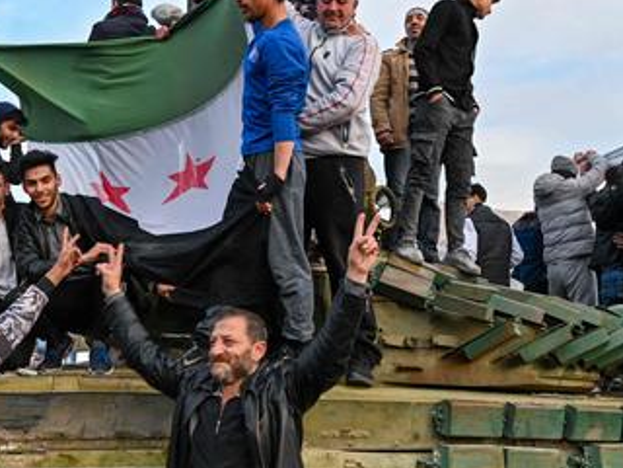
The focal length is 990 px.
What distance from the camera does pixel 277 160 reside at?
484 cm

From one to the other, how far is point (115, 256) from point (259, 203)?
0.75 meters

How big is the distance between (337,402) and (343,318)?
170 cm

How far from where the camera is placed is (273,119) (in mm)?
4890

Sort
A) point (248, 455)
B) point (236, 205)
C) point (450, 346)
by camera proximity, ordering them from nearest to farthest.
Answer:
point (248, 455) → point (236, 205) → point (450, 346)

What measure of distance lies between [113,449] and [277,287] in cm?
118

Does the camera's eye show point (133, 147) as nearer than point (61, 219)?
No

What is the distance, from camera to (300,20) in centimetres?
602

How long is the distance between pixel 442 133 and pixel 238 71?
4.92ft

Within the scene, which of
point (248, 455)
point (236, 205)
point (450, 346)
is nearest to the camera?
point (248, 455)

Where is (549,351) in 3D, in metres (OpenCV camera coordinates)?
(1.53, 0.75, 6.59)

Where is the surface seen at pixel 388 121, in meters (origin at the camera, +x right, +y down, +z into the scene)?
(0.53, -0.79, 6.97)

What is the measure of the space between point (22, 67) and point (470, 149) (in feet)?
10.9

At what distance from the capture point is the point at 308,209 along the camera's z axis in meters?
5.49

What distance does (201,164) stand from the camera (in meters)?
6.72

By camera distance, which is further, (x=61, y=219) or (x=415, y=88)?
(x=415, y=88)

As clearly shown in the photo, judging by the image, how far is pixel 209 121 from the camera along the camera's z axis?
6.71 m

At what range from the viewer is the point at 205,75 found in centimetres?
674

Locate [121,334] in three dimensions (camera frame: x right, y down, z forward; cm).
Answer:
(-85, 45, 443)

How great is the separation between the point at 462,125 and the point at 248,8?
2.55 m

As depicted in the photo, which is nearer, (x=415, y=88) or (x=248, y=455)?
(x=248, y=455)

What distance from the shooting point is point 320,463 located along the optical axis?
17.3 ft

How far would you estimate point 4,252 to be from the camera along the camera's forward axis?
5762 mm
